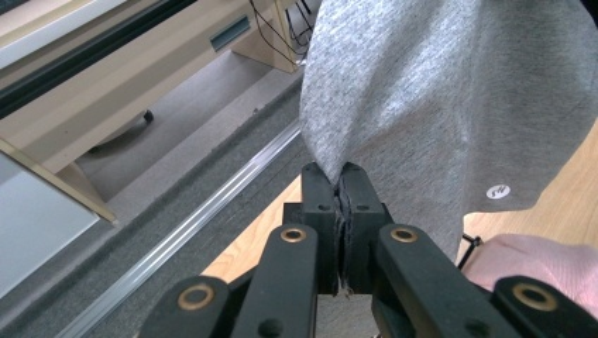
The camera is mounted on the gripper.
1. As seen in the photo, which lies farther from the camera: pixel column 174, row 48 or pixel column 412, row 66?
pixel column 174, row 48
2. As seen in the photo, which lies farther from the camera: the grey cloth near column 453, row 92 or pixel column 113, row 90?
pixel column 113, row 90
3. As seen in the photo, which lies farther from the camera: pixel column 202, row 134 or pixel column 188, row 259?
pixel column 202, row 134
